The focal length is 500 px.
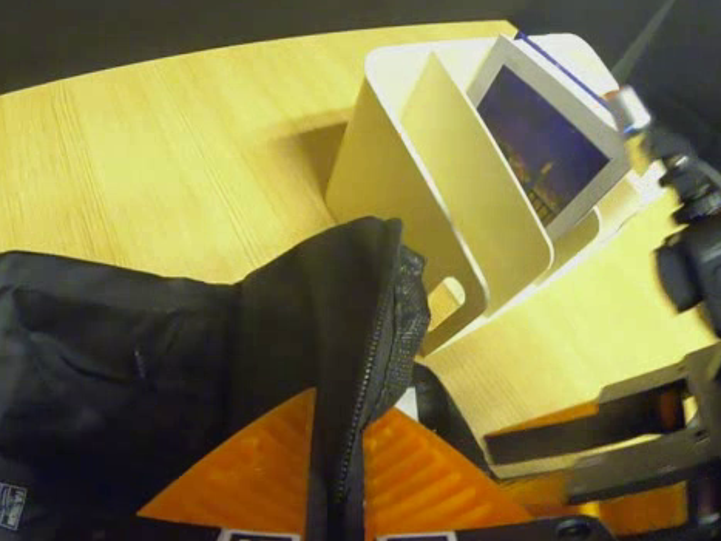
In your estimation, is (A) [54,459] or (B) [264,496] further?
(A) [54,459]

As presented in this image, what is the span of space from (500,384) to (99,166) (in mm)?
500

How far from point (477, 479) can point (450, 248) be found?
0.295 meters

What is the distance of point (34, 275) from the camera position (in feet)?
1.090

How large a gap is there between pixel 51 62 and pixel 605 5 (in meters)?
1.066

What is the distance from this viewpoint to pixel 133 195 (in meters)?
0.466

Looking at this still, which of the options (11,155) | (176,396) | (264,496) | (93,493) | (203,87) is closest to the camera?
(264,496)

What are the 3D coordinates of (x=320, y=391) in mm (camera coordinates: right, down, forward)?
(-11, 40, 138)

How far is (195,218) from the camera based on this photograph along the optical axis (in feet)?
1.562

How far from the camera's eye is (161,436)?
32.8 centimetres

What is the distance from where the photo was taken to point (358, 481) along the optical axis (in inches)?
4.01

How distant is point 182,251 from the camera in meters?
0.455

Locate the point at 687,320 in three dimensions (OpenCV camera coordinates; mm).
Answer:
(488, 103, 622)

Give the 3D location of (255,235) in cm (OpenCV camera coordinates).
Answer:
(-10.6, -3.9, 48.9)

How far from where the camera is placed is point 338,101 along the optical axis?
2.037 feet

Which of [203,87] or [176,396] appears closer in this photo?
[176,396]

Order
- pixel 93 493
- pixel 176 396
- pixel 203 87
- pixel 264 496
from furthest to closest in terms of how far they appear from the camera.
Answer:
pixel 203 87 > pixel 176 396 > pixel 93 493 > pixel 264 496

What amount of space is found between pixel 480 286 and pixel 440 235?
56mm

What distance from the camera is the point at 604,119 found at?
0.335 meters

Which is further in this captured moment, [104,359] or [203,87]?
[203,87]

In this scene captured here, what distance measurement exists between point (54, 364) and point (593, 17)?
116.5cm

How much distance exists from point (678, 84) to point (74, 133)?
120.5 centimetres

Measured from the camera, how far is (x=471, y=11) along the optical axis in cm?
75.9
